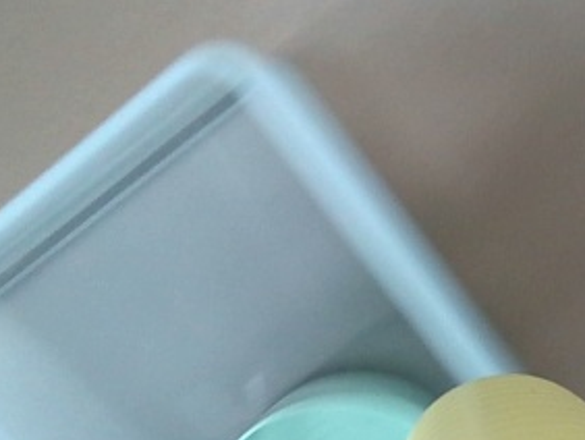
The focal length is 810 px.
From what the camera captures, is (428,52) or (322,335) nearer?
(428,52)

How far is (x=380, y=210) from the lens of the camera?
338mm

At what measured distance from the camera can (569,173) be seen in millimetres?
324

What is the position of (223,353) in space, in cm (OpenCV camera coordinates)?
(-3.0, 6.1, 36.8)

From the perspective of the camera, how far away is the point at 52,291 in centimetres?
37.0

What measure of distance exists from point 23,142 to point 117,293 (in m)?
0.072

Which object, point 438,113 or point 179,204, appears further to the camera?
point 179,204

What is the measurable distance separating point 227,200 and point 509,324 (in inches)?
5.25

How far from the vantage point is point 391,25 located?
31.8cm

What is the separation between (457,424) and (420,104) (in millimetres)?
171

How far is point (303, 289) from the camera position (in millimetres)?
352

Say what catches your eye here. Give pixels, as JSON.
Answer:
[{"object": "clear bin", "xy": [73, 337]}]

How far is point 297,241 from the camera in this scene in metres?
0.346

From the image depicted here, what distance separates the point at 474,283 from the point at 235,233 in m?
0.104

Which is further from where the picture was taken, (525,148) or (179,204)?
(179,204)

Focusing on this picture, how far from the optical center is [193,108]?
1.105 ft

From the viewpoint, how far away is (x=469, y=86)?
320mm

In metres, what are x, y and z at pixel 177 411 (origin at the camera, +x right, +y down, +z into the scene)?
(-0.053, 0.090, 0.381)
